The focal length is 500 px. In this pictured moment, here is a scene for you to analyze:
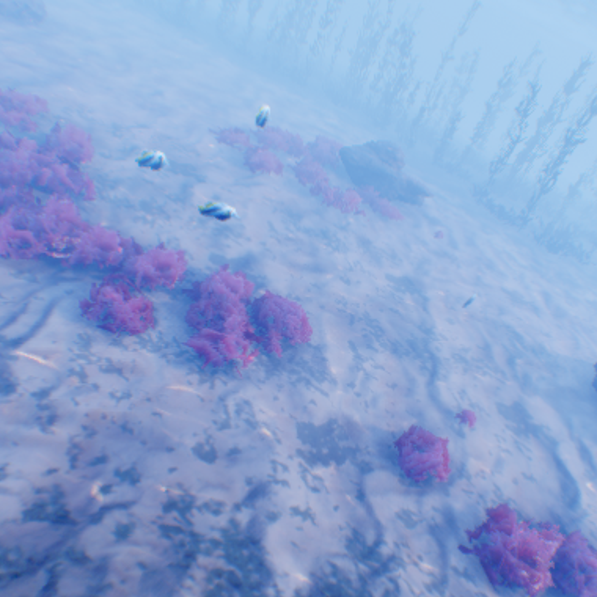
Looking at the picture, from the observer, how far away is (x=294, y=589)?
5155 millimetres

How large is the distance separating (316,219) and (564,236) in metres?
16.5

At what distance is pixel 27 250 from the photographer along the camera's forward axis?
9.63m

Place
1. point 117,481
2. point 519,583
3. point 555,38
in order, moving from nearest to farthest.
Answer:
point 117,481 → point 519,583 → point 555,38

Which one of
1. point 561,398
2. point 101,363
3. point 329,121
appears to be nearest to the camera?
point 101,363

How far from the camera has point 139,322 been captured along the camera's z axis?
8.99 meters

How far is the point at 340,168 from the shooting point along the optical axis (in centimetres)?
2249

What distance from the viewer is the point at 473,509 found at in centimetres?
808

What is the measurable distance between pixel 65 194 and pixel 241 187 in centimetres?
577

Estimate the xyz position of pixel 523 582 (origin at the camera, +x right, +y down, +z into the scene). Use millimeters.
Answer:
(3202, 4025, 6530)

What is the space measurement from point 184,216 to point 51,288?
4775 mm

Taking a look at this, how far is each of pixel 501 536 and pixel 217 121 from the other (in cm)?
1892

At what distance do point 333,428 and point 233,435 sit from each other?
1.92 m

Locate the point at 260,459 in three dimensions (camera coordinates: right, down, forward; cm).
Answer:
(-54, 241, 735)

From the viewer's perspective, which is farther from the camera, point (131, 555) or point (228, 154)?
point (228, 154)

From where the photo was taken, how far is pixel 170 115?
19.9 m

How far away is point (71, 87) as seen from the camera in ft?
60.6

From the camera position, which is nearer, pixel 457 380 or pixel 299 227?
pixel 457 380

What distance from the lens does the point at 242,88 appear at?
28171 mm

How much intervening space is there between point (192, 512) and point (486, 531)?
15.5 ft

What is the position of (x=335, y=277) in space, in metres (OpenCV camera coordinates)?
(1.06, -0.52, 13.63)

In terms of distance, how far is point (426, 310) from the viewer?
45.6ft

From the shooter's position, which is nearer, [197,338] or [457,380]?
[197,338]
